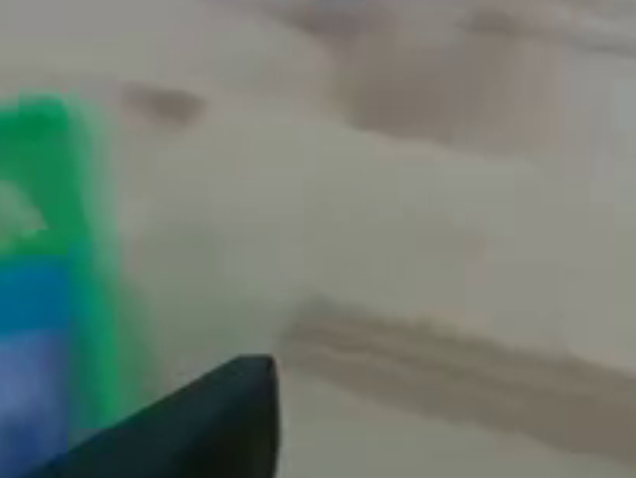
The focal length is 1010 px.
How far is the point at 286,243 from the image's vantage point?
229 mm

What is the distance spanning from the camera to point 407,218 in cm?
22.5

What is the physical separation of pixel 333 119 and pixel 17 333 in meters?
0.092

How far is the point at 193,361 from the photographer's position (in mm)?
219

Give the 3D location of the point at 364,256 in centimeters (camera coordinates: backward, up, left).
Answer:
(-22.3, -0.4, -1.1)

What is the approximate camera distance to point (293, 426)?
206 mm

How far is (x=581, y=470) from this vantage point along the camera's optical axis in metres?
0.188

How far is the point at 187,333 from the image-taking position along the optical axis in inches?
8.74

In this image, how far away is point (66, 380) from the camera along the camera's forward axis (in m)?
0.182

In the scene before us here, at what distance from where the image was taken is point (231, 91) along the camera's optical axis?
256mm

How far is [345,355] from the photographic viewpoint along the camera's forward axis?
212 millimetres

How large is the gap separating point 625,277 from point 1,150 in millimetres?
121

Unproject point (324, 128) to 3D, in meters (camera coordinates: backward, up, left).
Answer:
(-0.243, 0.026, -0.002)

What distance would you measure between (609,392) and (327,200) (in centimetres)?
7.8

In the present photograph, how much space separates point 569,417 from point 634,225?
47 mm

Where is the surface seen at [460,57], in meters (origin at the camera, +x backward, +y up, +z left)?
(-0.247, 0.045, -0.035)
